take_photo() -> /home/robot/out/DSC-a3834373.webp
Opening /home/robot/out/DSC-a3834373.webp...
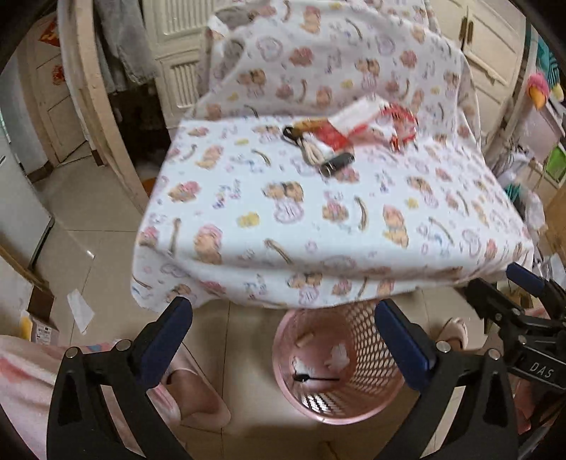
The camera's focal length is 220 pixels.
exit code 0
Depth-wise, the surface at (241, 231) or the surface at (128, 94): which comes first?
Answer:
It's the surface at (241, 231).
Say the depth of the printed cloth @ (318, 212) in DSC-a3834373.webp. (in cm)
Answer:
Estimated at 18.6 cm.
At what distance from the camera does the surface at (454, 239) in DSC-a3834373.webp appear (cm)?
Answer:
Close to 17.3 cm.
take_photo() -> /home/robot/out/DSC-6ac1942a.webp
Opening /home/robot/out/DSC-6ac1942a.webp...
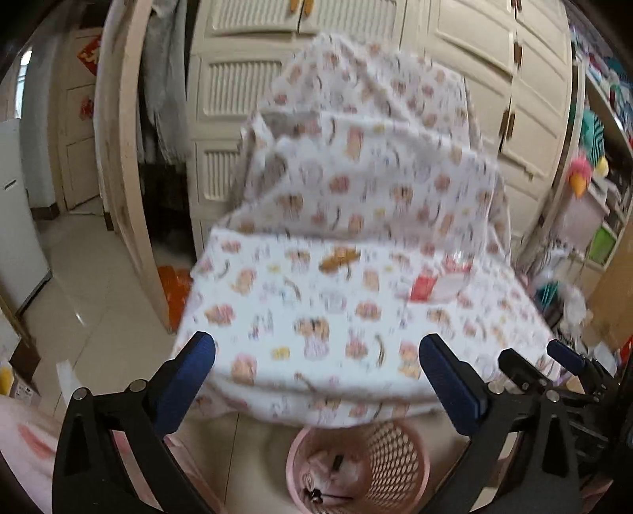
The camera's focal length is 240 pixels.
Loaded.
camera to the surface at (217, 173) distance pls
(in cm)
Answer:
Close to 59.6 cm.
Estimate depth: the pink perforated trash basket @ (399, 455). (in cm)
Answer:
The depth is 33.7 cm.
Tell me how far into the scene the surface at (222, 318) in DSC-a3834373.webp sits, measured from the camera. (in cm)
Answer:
It's 52.8 cm away.
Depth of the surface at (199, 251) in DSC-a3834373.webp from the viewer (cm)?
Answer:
Its depth is about 16.7 cm.
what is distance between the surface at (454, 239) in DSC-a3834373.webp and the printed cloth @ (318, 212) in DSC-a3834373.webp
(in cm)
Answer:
Somewhere around 14.9 cm.
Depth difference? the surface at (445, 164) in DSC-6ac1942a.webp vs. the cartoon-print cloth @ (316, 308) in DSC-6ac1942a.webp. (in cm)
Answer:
4.2 cm.
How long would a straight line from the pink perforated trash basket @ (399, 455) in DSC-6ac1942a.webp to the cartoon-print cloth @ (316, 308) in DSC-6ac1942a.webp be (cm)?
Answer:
I'd say 36.1 cm.
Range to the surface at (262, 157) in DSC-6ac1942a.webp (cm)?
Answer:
It's roughly 34.8 cm from the lens.
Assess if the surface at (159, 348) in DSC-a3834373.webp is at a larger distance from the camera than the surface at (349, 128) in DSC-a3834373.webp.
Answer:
no
